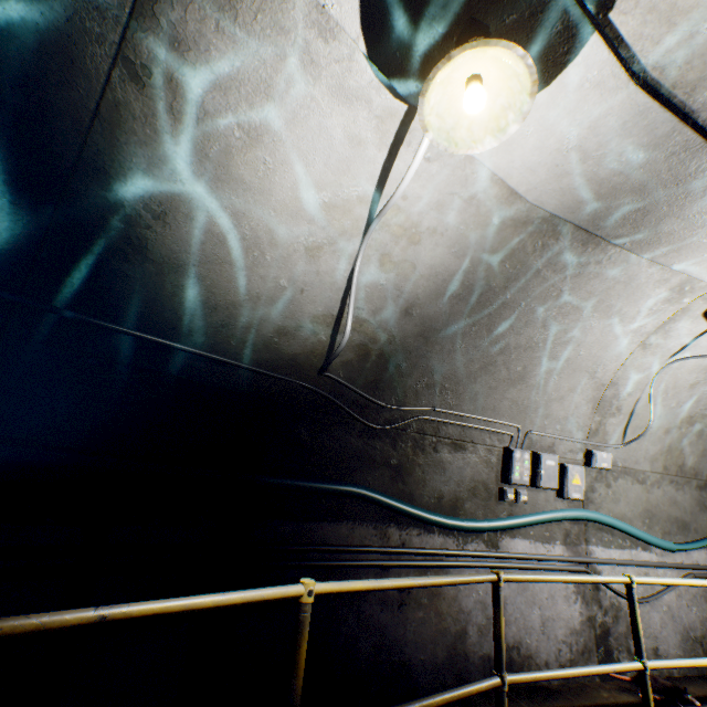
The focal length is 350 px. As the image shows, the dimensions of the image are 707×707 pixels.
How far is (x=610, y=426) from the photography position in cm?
452

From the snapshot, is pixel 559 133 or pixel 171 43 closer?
pixel 171 43

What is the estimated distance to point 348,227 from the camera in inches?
107

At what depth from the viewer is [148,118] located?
1.95 meters

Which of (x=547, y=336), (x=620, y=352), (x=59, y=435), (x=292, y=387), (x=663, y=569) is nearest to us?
(x=59, y=435)

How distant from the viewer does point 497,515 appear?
391 centimetres

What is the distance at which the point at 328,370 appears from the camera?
3.18 m

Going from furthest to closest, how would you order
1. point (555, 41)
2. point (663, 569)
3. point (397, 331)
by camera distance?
1. point (663, 569)
2. point (397, 331)
3. point (555, 41)

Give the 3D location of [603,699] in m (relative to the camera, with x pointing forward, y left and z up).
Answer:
(3.37, -2.39, -3.30)

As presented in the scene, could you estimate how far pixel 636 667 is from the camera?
7.73 ft

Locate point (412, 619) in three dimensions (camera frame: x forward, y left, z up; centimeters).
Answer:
(326, -55, -245)

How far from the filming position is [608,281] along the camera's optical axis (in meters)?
3.44

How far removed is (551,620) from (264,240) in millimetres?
4753

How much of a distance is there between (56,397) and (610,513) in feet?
18.8

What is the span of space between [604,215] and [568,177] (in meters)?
0.55

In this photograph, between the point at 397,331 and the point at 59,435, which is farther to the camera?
the point at 397,331

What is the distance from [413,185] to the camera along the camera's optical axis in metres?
2.58

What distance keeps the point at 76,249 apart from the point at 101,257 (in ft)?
0.39

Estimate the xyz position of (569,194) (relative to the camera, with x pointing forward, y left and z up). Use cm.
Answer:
(254, -155, 114)

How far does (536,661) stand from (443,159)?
4776 millimetres

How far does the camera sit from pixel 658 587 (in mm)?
4359

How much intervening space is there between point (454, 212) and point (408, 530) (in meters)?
2.95

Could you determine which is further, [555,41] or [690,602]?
[690,602]
